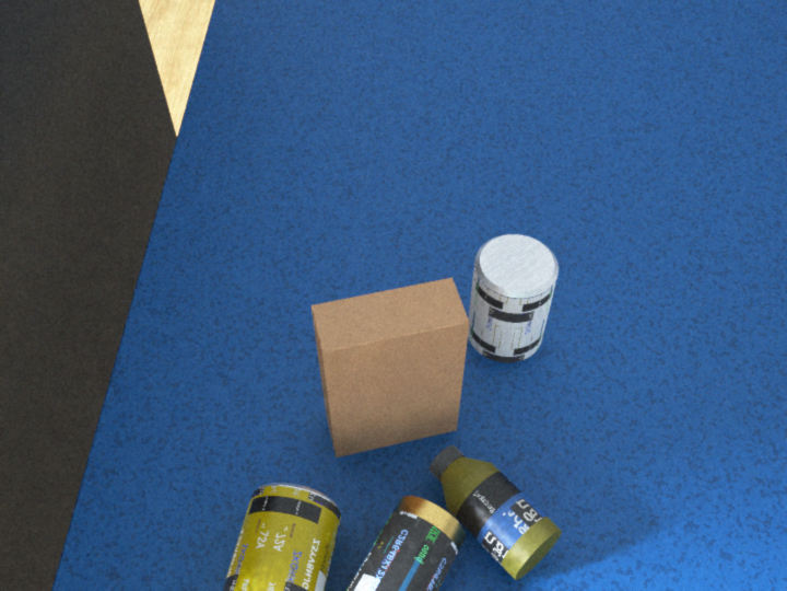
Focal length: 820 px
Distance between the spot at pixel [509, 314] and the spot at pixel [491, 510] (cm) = 17
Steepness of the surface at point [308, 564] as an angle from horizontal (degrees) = 45
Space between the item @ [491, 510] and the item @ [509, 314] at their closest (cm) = 11
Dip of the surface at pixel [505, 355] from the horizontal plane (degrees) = 90
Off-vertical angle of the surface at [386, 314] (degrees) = 90
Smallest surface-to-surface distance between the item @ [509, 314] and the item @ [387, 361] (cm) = 5
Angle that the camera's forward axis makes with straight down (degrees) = 38
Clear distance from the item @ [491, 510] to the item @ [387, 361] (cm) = 3
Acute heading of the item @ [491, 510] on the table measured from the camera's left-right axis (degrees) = 49
